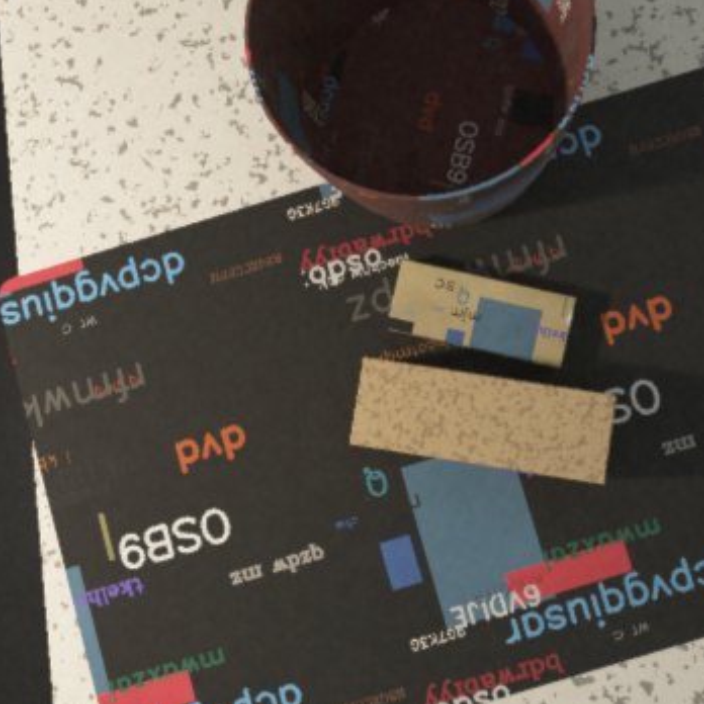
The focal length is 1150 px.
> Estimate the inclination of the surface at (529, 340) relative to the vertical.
Roughly 90°.
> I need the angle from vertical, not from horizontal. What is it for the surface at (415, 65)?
Roughly 90°.
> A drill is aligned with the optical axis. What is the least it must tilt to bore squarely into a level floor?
Roughly 8°.
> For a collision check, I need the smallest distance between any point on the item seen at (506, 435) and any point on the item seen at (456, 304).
Roughly 1.4 cm.
